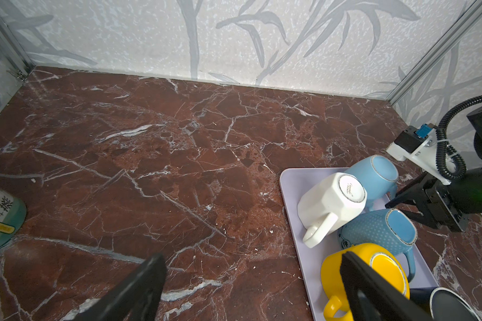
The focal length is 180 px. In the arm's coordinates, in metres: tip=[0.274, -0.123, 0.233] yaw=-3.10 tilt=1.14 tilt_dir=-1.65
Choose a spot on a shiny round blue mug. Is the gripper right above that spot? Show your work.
Shiny round blue mug: pixel (375, 171)
Where the gripper would land: (214, 293)
Offset right in the image ≈ 0.258 m
Offset up in the image ≈ 0.165 m
Image right, in the arm's axes = (cos(yaw), sin(yaw)) = (cos(-3.10), sin(-3.10)) = (-0.999, -0.042)
Image up, in the arm's axes = (-sin(yaw), cos(yaw)) = (0.042, -0.999)
Move = offset right × image right + offset up × image up = 0.258 × (-0.999, -0.042) + 0.165 × (0.042, -0.999) = (-0.251, -0.176) m
Goal = tip + move = (0.274, -0.123) + (-0.251, -0.176) = (0.023, -0.299) m
Distance to move = √((-0.251)² + (-0.176)²) = 0.307 m
Lined up (within 0.02 m)? 0.307 ≥ 0.02, so no
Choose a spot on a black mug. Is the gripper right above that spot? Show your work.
Black mug: pixel (442, 303)
Where the gripper would land: (214, 293)
Offset right in the image ≈ 0.286 m
Offset up in the image ≈ -0.016 m
Image right, in the arm's axes = (cos(yaw), sin(yaw)) = (cos(-3.10), sin(-3.10)) = (-0.999, -0.042)
Image up, in the arm's axes = (-sin(yaw), cos(yaw)) = (0.042, -0.999)
Move = offset right × image right + offset up × image up = 0.286 × (-0.999, -0.042) + (-0.016) × (0.042, -0.999) = (-0.286, 0.004) m
Goal = tip + move = (0.274, -0.123) + (-0.286, 0.004) = (-0.012, -0.119) m
Distance to move = √((-0.286)² + 0.004²) = 0.286 m
Lined up (within 0.02 m)? 0.286 ≥ 0.02, so no
